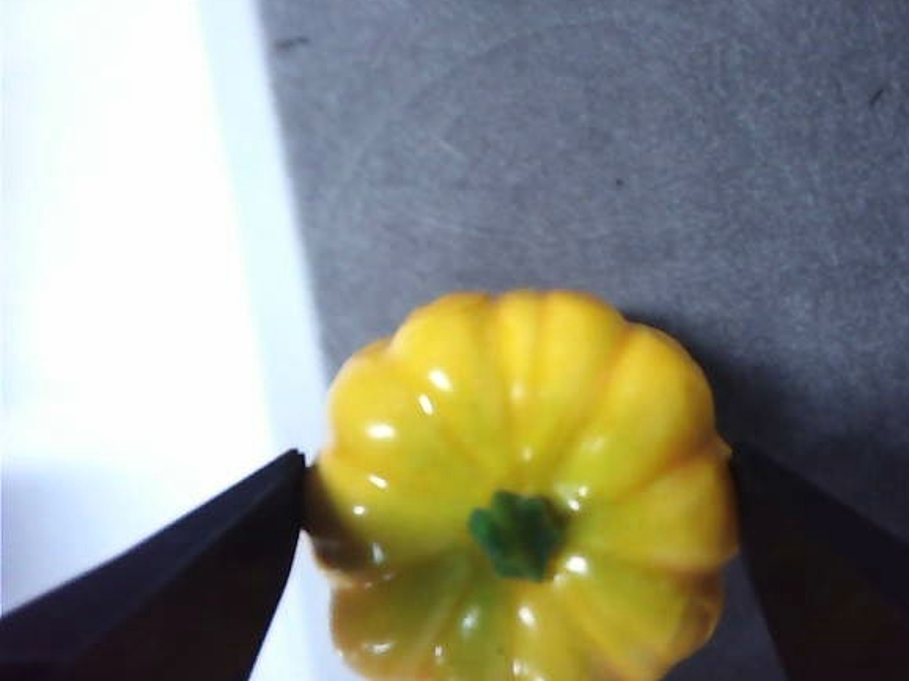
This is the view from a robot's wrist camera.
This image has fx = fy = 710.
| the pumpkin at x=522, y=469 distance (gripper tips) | 2.0 centimetres |
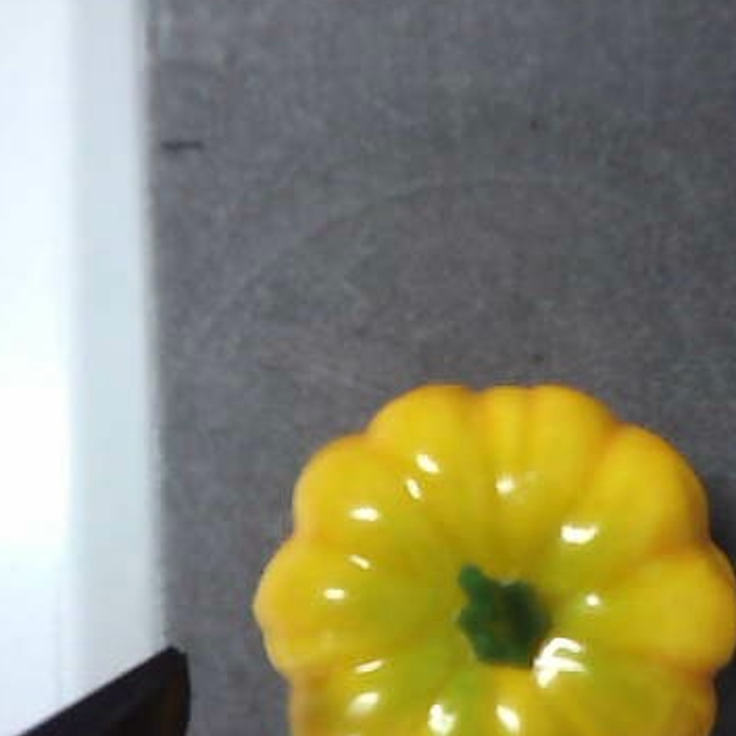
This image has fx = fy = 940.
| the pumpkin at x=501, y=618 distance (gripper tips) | 1.1 centimetres |
